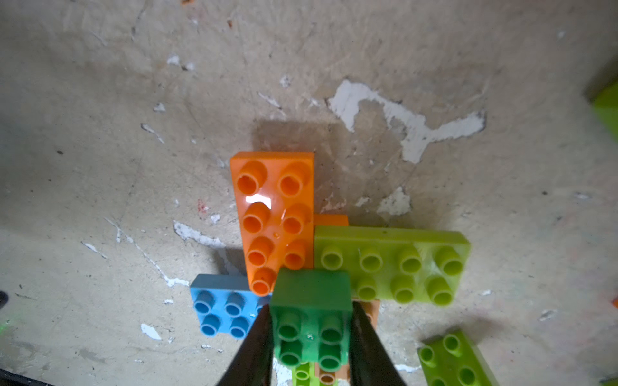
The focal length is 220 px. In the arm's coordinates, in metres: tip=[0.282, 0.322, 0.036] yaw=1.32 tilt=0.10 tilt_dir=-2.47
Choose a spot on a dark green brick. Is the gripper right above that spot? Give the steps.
Dark green brick: pixel (312, 293)
Spot straight below the gripper: (309, 315)
Gap right in the picture ≈ 0.002 m
Gap up in the picture ≈ 0.015 m
Picture right, in the arm's axes = (cos(yaw), sin(yaw)) = (cos(1.32), sin(1.32)) = (0.248, 0.969)
Picture up, in the arm's axes = (-sin(yaw), cos(yaw)) = (-0.969, 0.248)
Move = gap right × picture right + gap up × picture up = 0.002 × (0.248, 0.969) + 0.015 × (-0.969, 0.248) = (-0.014, 0.006) m
New position = tip + move = (0.282, 0.322) + (-0.014, 0.006) = (0.268, 0.328) m
Distance to move = √((-0.014)² + 0.006²) = 0.015 m
Lined up (within 0.02 m)? 0.015 < 0.02, so yes
